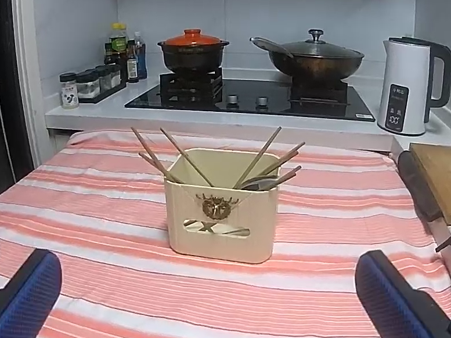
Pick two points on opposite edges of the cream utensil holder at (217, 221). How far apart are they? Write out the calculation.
Actual size ≈ 15.6 cm
Opposite edges: (166, 199), (276, 210)
Size in the image = √((276 − 166)² + (210 − 199)²) = 111 px
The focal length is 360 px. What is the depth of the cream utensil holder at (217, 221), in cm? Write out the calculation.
Distance from the camera = focal length × actual size / size in the image = 360 × 15.6 / 111 = 50.6 cm
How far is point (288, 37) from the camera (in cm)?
136.3
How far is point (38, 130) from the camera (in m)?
1.047
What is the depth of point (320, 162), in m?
0.820
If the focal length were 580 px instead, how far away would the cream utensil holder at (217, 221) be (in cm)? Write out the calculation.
Distance from the camera = focal length × actual size / size in the image = 580 × 15.6 / 111 = 81.5 cm
